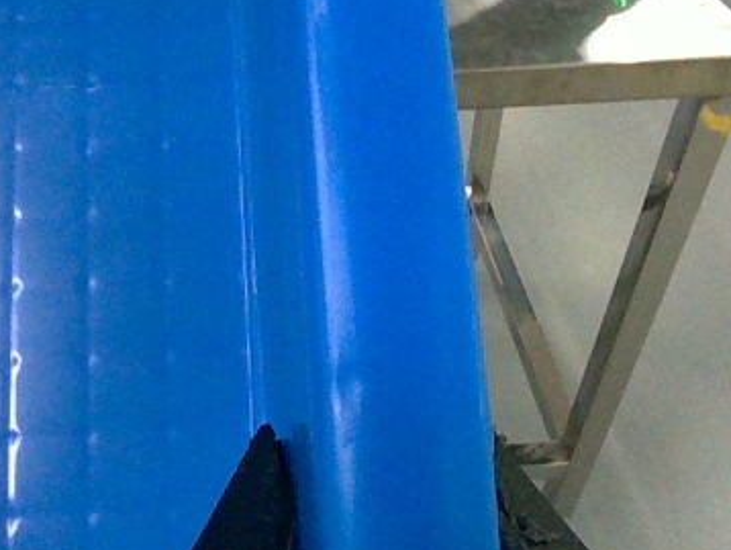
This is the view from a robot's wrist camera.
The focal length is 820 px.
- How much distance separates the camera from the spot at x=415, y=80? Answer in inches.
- Around 3 in.
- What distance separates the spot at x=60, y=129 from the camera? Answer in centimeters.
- 23 cm.
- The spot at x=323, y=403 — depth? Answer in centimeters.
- Depth: 7 cm.
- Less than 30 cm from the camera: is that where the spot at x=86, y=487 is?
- Yes.
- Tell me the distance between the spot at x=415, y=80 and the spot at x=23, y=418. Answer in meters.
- My estimate is 0.18 m.
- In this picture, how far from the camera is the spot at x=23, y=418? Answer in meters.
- About 0.22 m.
